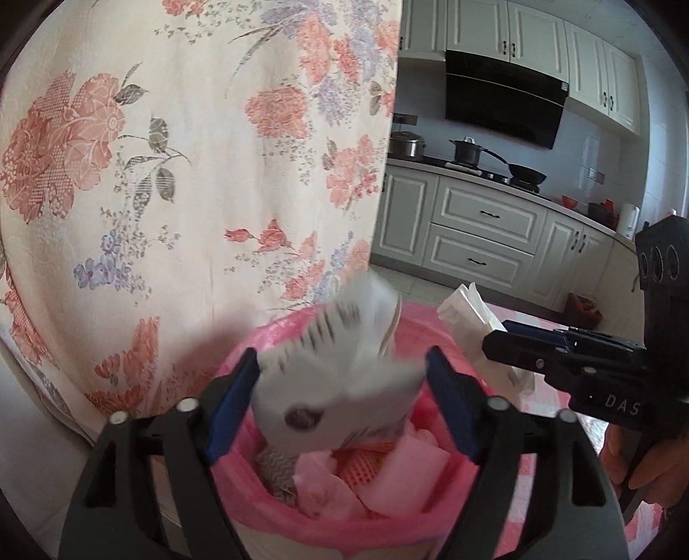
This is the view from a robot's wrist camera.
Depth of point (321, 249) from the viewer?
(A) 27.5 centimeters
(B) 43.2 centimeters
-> (B) 43.2 centimeters
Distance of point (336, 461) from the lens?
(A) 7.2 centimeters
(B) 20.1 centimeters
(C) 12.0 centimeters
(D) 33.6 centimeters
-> (B) 20.1 centimeters
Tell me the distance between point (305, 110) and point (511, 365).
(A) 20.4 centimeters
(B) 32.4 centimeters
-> (B) 32.4 centimeters
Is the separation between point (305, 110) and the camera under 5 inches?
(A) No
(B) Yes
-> (A) No
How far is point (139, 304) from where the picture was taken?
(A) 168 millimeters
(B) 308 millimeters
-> (A) 168 millimeters
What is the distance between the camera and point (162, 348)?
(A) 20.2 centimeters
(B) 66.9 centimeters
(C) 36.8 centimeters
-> (A) 20.2 centimeters
